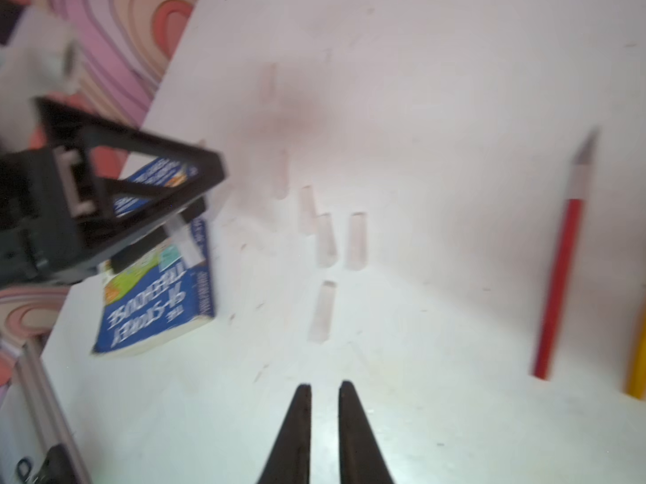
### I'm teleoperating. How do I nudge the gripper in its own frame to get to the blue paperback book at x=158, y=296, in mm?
173 millimetres left; 106 millimetres down; 179 millimetres forward

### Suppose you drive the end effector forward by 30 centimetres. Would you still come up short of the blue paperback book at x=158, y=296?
No

